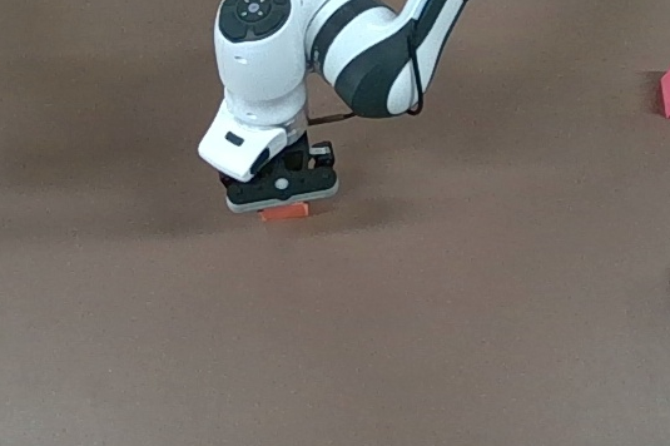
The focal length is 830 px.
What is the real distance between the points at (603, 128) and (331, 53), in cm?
52.0
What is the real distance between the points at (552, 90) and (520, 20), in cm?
11.7
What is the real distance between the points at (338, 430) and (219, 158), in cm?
38.9
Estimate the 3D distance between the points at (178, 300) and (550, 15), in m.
0.67
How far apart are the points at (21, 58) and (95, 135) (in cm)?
17.1
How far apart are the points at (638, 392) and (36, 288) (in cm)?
77.5
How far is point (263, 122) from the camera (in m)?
0.84
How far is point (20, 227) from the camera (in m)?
1.12
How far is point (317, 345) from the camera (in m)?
1.05
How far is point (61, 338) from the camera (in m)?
1.06
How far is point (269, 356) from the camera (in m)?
1.05
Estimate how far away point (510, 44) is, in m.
1.20
